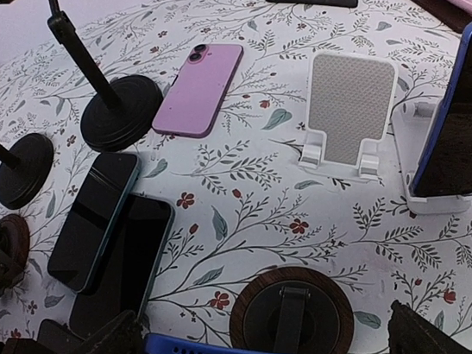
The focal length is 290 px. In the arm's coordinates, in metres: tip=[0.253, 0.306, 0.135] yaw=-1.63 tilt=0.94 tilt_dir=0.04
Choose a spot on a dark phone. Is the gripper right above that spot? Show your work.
Dark phone: pixel (124, 278)
Spot straight below the gripper: (282, 322)
Gap right in the image ≈ -0.135 m
Gap up in the image ≈ 0.032 m
Image right, in the arm's axes = (cos(yaw), sin(yaw)) = (cos(-1.63), sin(-1.63)) = (-0.059, -0.998)
Image up, in the arm's axes = (-sin(yaw), cos(yaw)) = (0.998, -0.059)
Move = gap right × image right + gap up × image up = -0.135 × (-0.059, -0.998) + 0.032 × (0.998, -0.059) = (0.040, 0.133) m
Target = tip + move = (0.253, 0.306) + (0.040, 0.133) = (0.293, 0.439) m
Length of the move = √(0.040² + 0.133²) = 0.139 m
Lined up (within 0.02 m)? 0.139 ≥ 0.02, so no
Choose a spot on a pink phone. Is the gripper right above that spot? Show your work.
Pink phone: pixel (190, 108)
Spot straight below the gripper: (282, 322)
Gap right in the image ≈ -0.090 m
Gap up in the image ≈ 0.213 m
Image right, in the arm's axes = (cos(yaw), sin(yaw)) = (cos(-1.63), sin(-1.63)) = (-0.059, -0.998)
Image up, in the arm's axes = (-sin(yaw), cos(yaw)) = (0.998, -0.059)
Move = gap right × image right + gap up × image up = -0.090 × (-0.059, -0.998) + 0.213 × (0.998, -0.059) = (0.218, 0.077) m
Target = tip + move = (0.253, 0.306) + (0.218, 0.077) = (0.471, 0.383) m
Length of the move = √(0.218² + 0.077²) = 0.231 m
Lined up (within 0.02 m)? 0.231 ≥ 0.02, so no
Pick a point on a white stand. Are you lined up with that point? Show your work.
White stand: pixel (412, 123)
Spot straight below the gripper: (282, 322)
Gap right in the image ≈ 0.136 m
Gap up in the image ≈ 0.167 m
Image right, in the arm's axes = (cos(yaw), sin(yaw)) = (cos(-1.63), sin(-1.63)) = (-0.059, -0.998)
Image up, in the arm's axes = (-sin(yaw), cos(yaw)) = (0.998, -0.059)
Move = gap right × image right + gap up × image up = 0.136 × (-0.059, -0.998) + 0.167 × (0.998, -0.059) = (0.159, -0.146) m
Target = tip + move = (0.253, 0.306) + (0.159, -0.146) = (0.412, 0.160) m
Length of the move = √(0.159² + (-0.146)²) = 0.216 m
Lined up (within 0.02 m)? 0.216 ≥ 0.02, so no
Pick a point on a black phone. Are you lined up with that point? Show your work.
Black phone: pixel (80, 245)
Spot straight below the gripper: (282, 322)
Gap right in the image ≈ -0.187 m
Gap up in the image ≈ 0.059 m
Image right, in the arm's axes = (cos(yaw), sin(yaw)) = (cos(-1.63), sin(-1.63)) = (-0.059, -0.998)
Image up, in the arm's axes = (-sin(yaw), cos(yaw)) = (0.998, -0.059)
Move = gap right × image right + gap up × image up = -0.187 × (-0.059, -0.998) + 0.059 × (0.998, -0.059) = (0.070, 0.183) m
Target = tip + move = (0.253, 0.306) + (0.070, 0.183) = (0.323, 0.489) m
Length of the move = √(0.070² + 0.183²) = 0.196 m
Lined up (within 0.02 m)? 0.196 ≥ 0.02, so no
